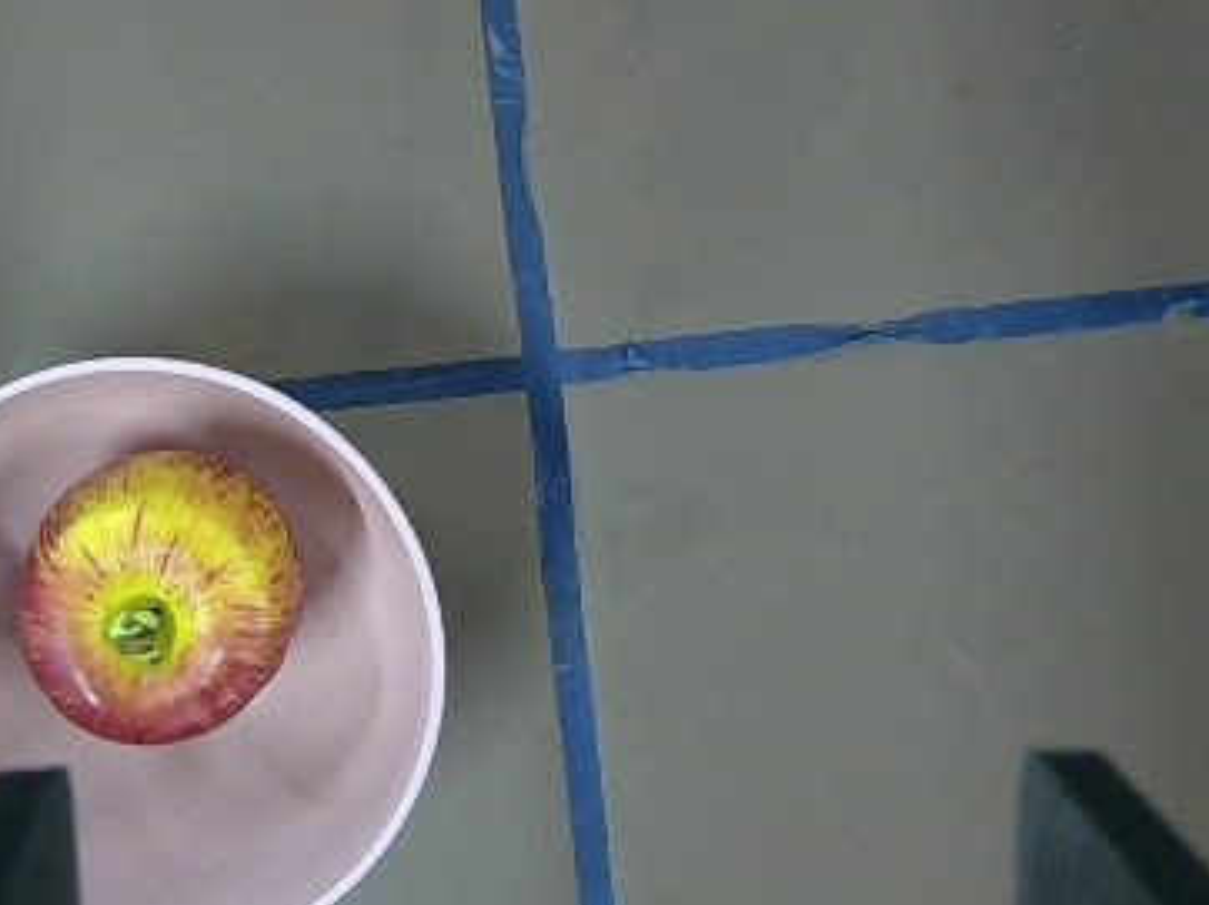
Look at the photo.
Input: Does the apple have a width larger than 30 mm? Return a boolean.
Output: True
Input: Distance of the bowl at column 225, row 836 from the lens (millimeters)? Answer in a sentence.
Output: The bowl at column 225, row 836 appears at a camera distance of 417 mm.
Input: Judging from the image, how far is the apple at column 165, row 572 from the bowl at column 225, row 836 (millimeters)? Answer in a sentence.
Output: The 3D distance between the apple at column 165, row 572 and the bowl at column 225, row 836 comes to 92 mm.
